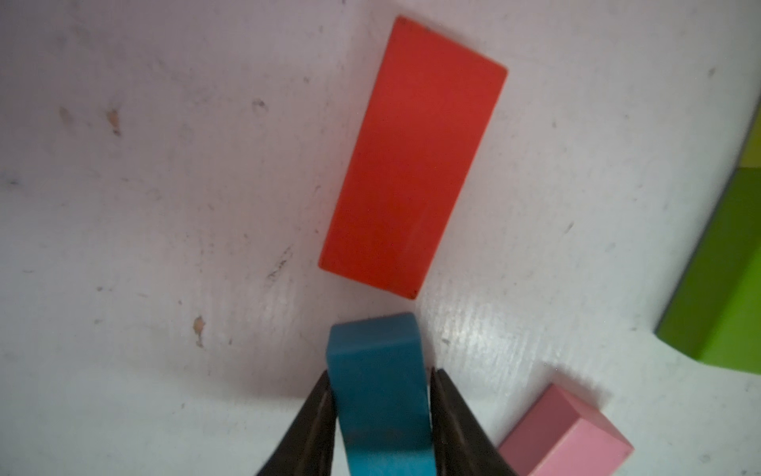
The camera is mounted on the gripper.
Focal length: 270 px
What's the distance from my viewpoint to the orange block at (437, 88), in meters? 0.064 meters
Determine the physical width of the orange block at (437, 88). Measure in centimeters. 2.9 centimeters
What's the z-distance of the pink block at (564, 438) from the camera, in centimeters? 9.2 centimeters
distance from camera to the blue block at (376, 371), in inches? 3.3 inches
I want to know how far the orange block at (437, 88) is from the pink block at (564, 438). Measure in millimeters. 115 millimeters
